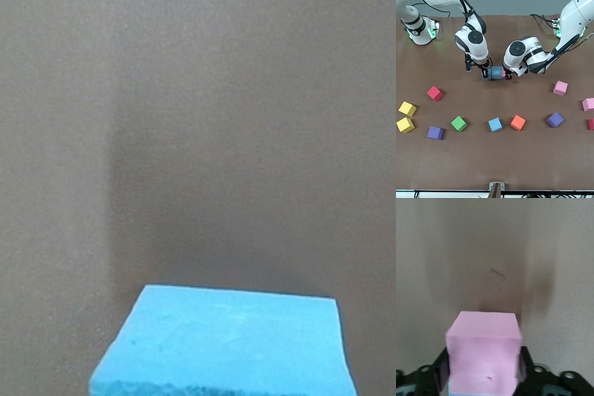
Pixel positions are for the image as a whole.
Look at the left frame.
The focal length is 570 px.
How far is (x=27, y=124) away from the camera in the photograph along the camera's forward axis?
176 mm

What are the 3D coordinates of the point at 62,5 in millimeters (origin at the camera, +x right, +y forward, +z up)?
(-39, 169, 56)

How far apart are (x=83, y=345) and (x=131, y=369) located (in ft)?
0.21

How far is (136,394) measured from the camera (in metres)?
0.12

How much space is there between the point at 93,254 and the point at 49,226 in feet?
0.05

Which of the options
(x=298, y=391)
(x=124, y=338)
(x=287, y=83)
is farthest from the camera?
(x=287, y=83)

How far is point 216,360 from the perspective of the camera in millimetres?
131

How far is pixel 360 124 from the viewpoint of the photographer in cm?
16.5

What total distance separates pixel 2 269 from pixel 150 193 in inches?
2.08

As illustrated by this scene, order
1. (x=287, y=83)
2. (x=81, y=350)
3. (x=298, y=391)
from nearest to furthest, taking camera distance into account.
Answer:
(x=298, y=391), (x=287, y=83), (x=81, y=350)

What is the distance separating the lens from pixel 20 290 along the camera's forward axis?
18.5cm

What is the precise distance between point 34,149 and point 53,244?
0.098ft

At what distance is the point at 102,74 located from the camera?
0.562 feet

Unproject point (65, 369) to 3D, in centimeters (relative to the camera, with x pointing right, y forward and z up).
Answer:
(-4.2, 18.8, -5.5)

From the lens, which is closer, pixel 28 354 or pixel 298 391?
pixel 298 391

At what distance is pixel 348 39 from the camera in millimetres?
161

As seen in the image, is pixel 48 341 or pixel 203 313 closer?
pixel 203 313

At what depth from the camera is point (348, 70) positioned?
0.16 metres

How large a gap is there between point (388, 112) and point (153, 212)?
0.08m

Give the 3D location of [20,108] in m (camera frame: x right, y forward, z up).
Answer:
(-0.052, 0.176, 0.027)

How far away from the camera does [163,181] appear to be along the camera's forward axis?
0.17 meters

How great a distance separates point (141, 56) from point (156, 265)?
0.06m

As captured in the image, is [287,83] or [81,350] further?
[81,350]
